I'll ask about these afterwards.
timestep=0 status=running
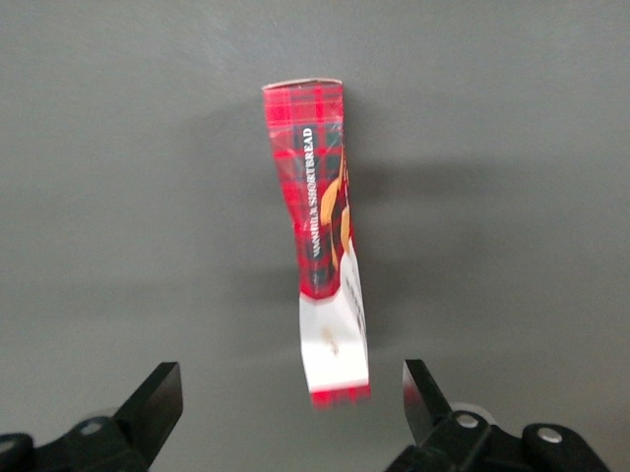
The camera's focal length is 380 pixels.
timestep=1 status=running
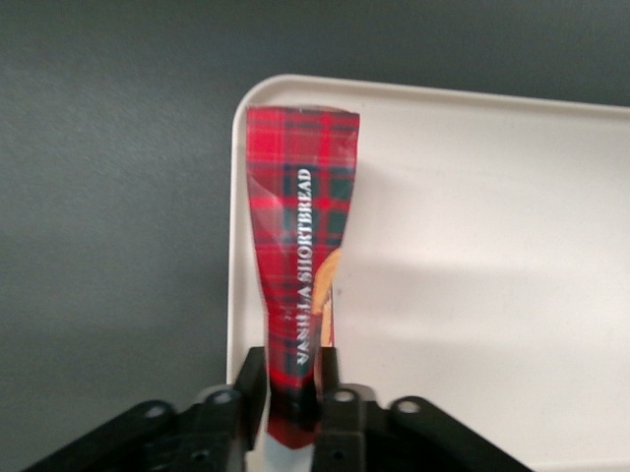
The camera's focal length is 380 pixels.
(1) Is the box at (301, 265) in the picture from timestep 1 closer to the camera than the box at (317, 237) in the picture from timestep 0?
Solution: Yes.
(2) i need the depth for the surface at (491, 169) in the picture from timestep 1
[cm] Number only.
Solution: 25.1
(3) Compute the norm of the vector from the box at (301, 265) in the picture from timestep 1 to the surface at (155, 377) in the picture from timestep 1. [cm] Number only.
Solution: 16.1
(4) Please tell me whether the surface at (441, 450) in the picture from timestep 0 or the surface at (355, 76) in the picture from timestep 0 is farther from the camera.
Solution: surface at (355, 76) in the picture from timestep 0
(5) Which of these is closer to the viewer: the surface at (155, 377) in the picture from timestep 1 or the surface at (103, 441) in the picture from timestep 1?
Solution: surface at (103, 441) in the picture from timestep 1
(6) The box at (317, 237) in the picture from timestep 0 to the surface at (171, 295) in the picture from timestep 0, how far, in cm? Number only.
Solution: 18.7
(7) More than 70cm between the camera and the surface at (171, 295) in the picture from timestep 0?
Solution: No.
